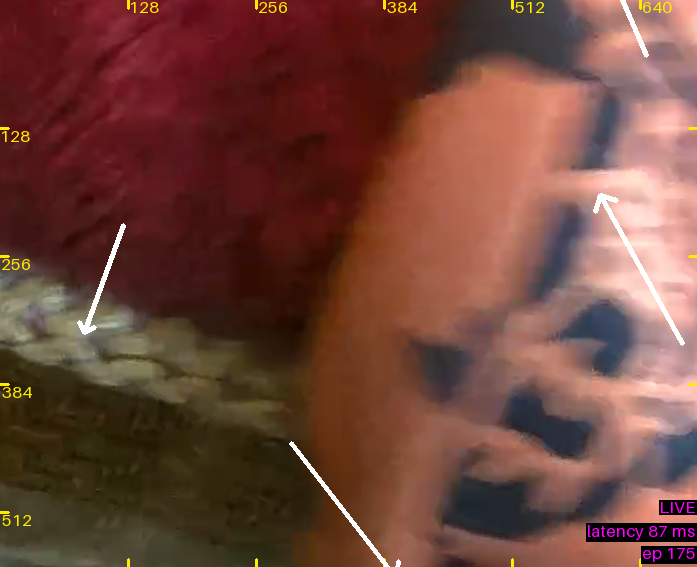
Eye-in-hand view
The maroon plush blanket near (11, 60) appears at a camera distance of 6 centimeters.
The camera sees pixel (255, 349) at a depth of 8 centimeters.
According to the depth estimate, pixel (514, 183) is 7 centimeters from the camera.
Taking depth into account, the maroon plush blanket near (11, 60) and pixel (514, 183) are 6 centimeters apart.
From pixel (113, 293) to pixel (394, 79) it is 4 centimeters.
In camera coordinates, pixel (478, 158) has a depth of 7 centimeters.
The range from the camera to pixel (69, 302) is 7 centimeters.
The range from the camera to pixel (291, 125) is 7 centimeters.
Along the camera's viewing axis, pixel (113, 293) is 7 centimeters out.
